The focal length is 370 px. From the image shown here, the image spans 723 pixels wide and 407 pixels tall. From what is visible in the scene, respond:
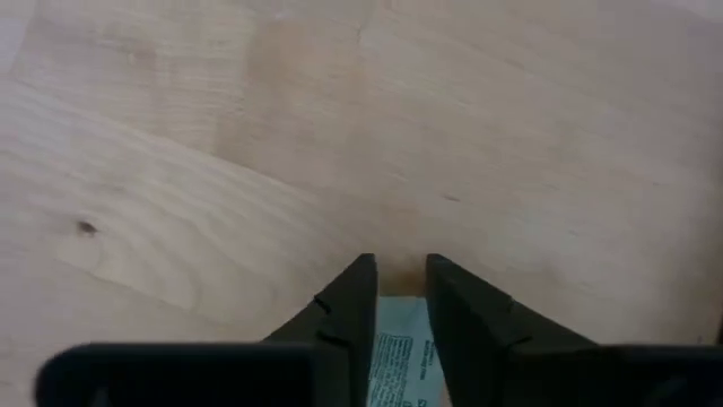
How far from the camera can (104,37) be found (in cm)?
11.2

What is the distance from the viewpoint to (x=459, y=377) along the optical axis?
7.9 cm

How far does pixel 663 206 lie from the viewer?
0.109 meters

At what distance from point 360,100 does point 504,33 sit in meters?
0.048

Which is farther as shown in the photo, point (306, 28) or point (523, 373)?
point (306, 28)

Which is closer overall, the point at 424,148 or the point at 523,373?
the point at 523,373

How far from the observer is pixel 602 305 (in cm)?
10.8

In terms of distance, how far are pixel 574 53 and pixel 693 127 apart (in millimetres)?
42

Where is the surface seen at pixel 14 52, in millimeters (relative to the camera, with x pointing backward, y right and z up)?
(-112, -107, 48)

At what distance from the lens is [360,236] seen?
0.359ft

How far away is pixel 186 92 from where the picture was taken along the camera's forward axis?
0.364 ft

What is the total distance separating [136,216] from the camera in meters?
0.110

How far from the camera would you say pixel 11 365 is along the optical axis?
109 millimetres

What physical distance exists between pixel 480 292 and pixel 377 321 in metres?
0.038

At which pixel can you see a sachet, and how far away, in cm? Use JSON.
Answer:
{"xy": [398, 356], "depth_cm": 10.5}

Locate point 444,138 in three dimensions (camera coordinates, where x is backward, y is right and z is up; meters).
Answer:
(-0.110, 0.024, 0.021)

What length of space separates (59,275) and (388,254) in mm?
100

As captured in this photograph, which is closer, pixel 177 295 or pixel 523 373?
pixel 523 373
